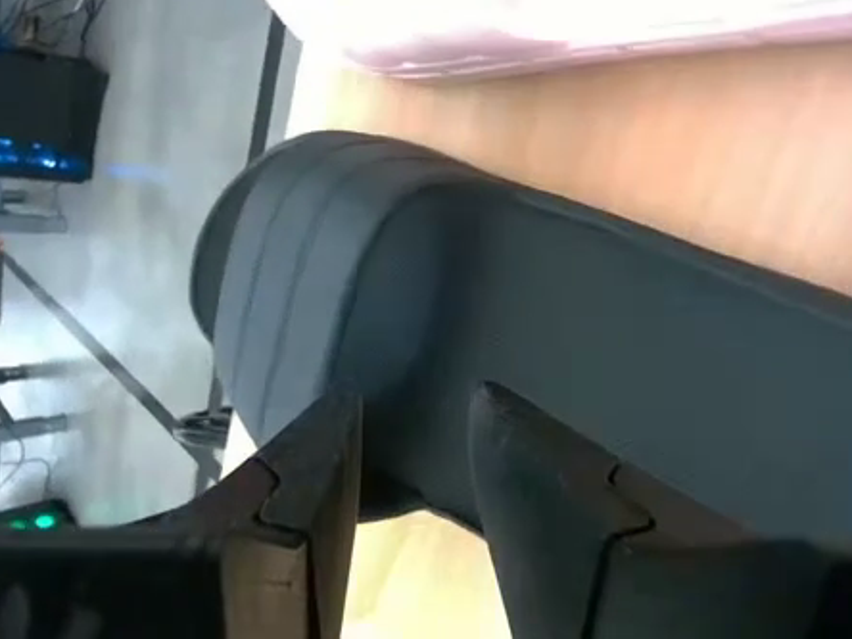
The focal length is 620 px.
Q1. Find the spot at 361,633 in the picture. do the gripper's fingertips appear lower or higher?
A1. higher

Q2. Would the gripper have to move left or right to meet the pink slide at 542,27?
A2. right

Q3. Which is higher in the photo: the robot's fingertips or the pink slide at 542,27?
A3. the pink slide at 542,27

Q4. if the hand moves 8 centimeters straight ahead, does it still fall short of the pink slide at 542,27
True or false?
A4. false

